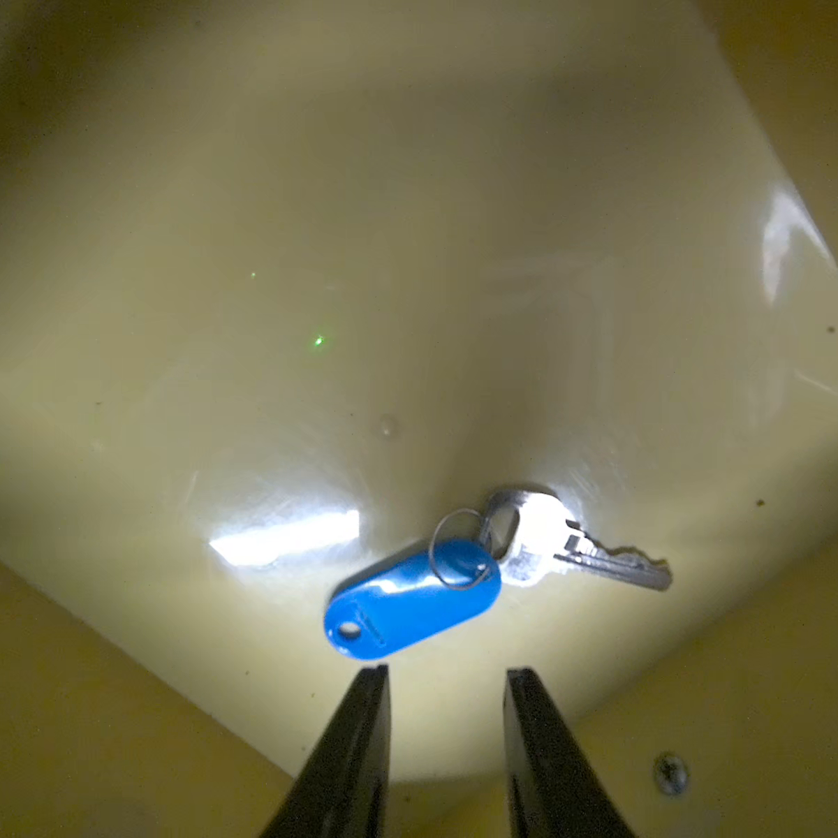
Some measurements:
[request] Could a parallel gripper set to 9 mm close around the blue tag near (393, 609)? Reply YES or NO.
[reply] NO
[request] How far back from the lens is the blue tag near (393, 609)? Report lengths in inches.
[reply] 4.7 in or so.
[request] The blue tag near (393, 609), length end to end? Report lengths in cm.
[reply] About 4.7 cm, I think.
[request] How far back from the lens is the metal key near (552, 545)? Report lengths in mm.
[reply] I'd say 119 mm.
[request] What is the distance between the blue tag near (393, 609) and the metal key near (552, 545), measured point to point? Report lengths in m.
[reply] About 0.043 m.
